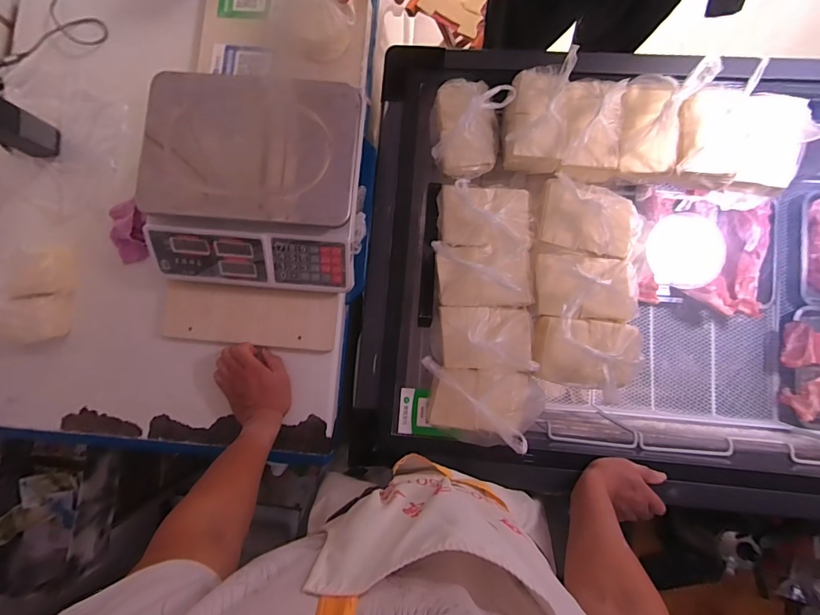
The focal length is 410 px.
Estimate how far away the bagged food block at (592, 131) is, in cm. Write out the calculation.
Edges: (597, 80), (586, 182)
Physical size: about 18.1 cm
Size in pixels = sqrt((597 - 586)^2 + (182 - 80)^2) = 103 px
Distance = focal length * physical size / size in pixels = 410 * 18.1 / 103 = 72.0 cm
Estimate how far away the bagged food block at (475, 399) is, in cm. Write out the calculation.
Edges: (429, 396), (539, 416)
Physical size: about 18.7 cm
Size in pixels = sqrt((539 - 429)^2 + (416 - 396)^2) = 112 px
Distance = focal length * physical size / size in pixels = 410 * 18.7 / 112 = 68.5 cm
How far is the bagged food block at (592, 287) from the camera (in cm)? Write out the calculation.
Edges: (534, 283), (636, 292)
Physical size: about 16.6 cm
Size in pixels = sqrt((636 - 534)^2 + (292 - 283)^2) = 102 px
Distance = focal length * physical size / size in pixels = 410 * 16.6 / 102 = 66.7 cm
